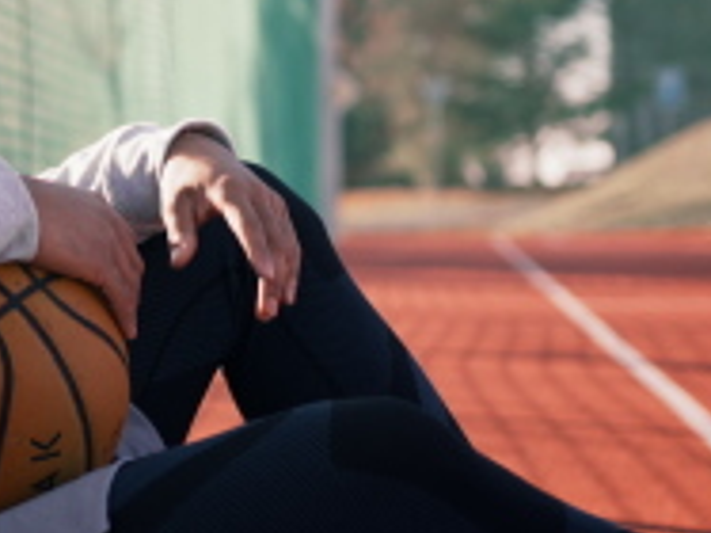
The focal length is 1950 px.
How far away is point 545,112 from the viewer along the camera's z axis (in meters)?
35.5

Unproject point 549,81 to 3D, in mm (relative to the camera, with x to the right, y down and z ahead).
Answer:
(3605, -3468, 37075)

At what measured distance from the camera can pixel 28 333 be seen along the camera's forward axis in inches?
74.0

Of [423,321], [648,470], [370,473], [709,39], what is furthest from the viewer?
[709,39]

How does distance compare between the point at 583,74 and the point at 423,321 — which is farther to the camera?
the point at 583,74

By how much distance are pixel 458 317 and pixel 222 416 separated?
4270mm

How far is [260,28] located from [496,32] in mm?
24531

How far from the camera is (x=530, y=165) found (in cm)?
3720

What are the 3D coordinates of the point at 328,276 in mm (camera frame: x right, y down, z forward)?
(-33, 11, 2349)

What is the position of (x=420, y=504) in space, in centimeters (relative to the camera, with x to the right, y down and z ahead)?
(6, 21, 176)

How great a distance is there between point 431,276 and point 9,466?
12.1 metres

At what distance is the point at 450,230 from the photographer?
80.9ft

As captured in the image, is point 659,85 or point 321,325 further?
point 659,85

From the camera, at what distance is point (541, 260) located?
52.8ft

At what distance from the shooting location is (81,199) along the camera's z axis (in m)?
2.01

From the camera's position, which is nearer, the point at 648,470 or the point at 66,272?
the point at 66,272

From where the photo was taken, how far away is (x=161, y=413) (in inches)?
90.1

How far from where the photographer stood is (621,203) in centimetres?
2283

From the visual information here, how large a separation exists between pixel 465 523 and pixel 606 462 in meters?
3.18

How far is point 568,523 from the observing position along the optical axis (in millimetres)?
1796

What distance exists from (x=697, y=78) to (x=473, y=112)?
14409 mm

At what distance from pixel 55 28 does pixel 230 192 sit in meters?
5.13

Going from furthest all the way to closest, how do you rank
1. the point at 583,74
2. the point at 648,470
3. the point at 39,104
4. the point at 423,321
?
the point at 583,74 > the point at 423,321 > the point at 39,104 > the point at 648,470
